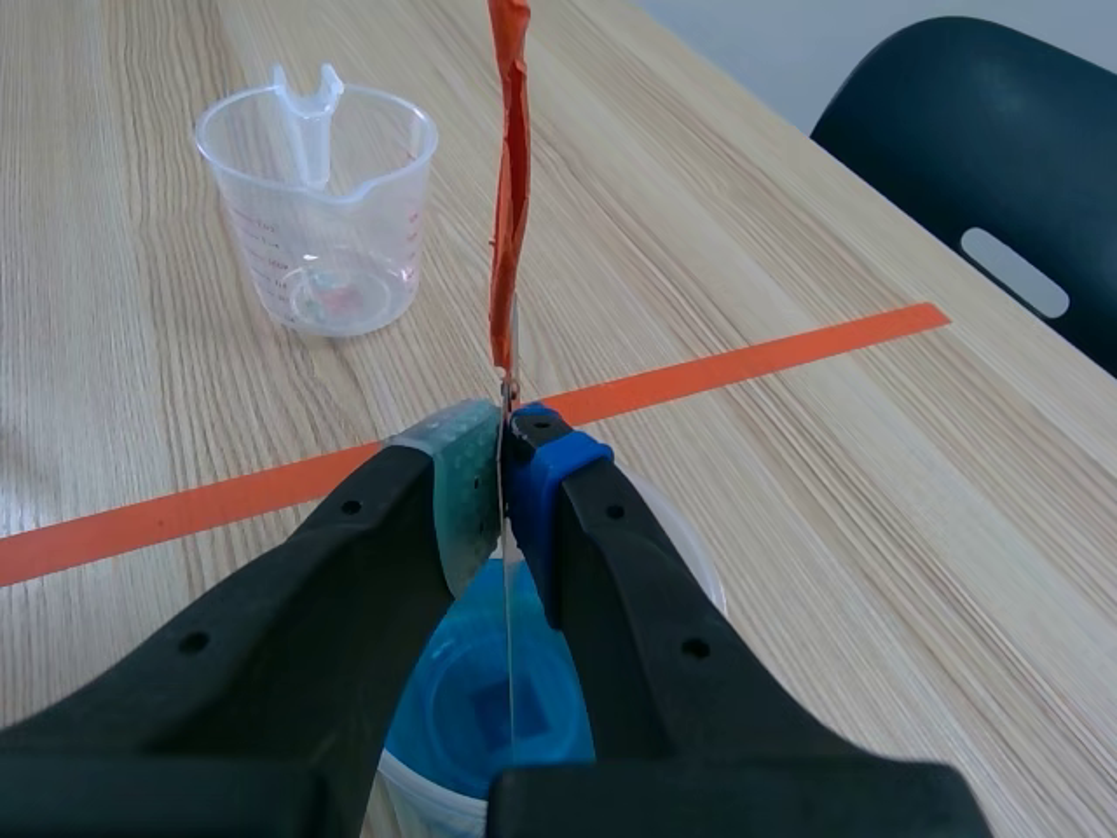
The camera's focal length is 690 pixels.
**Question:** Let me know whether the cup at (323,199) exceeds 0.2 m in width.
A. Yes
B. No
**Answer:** B.

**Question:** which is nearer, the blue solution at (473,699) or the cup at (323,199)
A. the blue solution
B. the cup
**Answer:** A.

